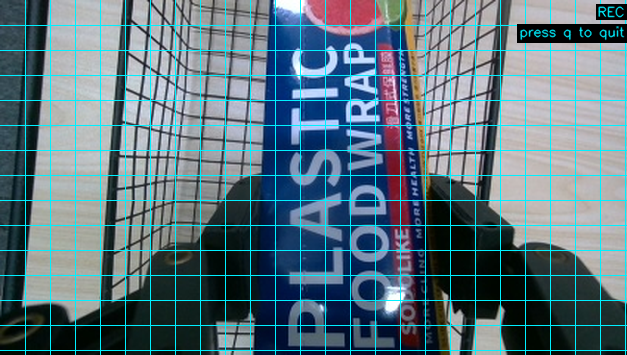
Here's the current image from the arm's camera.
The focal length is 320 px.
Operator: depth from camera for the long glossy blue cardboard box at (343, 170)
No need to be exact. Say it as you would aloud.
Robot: Eighty millimetres.
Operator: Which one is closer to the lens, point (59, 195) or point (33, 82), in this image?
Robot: Point (33, 82).
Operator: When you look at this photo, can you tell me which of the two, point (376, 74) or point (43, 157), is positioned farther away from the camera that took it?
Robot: Point (43, 157).
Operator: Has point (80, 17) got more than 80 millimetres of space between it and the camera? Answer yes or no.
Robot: Yes.
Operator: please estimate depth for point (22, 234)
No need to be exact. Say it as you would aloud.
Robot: Seventy-seven millimetres.
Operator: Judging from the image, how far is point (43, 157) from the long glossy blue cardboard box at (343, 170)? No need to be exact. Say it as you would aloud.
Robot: Two hundred millimetres.
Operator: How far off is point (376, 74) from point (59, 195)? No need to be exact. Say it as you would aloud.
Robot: Two hundred two millimetres.
